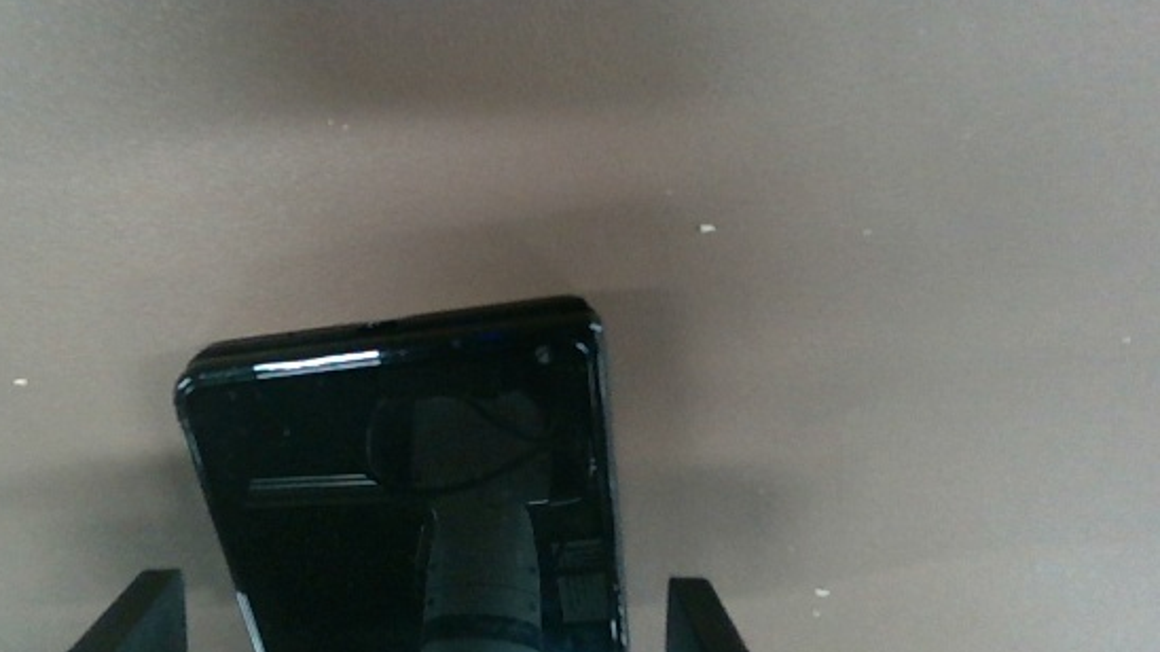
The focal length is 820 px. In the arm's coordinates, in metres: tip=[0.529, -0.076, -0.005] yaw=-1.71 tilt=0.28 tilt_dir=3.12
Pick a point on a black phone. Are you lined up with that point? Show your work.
Black phone: at (420, 530)
Going straight down, the gripper lands at: (434, 595)
Error right in the image ≈ -0.001 m
Error up in the image ≈ 0.025 m
Image right, in the arm's axes = (cos(yaw), sin(yaw)) = (cos(-1.71), sin(-1.71)) = (-0.139, -0.990)
Image up, in the arm's axes = (-sin(yaw), cos(yaw)) = (0.990, -0.139)
Move = error right × image right + error up × image up = -0.001 × (-0.139, -0.990) + 0.025 × (0.990, -0.139) = (0.025, -0.002) m
Target = tip + move = (0.529, -0.076) + (0.025, -0.002) = (0.554, -0.078) m
Distance to move = √(0.025² + (-0.002)²) = 0.025 m
Lined up (within 0.02 m)? 0.025 ≥ 0.02, so no
